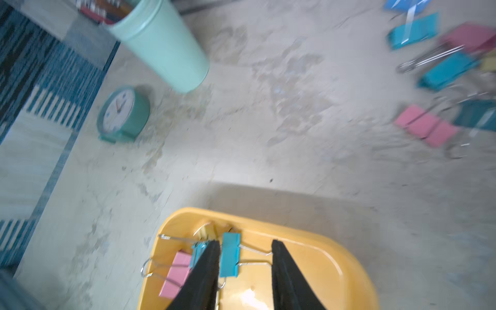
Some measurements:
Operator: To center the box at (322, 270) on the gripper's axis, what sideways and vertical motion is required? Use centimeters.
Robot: Aligning the claw with the box at (322, 270) in the tool frame takes 9.2 cm to the right and 12.5 cm down.
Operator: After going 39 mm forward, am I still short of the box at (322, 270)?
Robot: Yes.
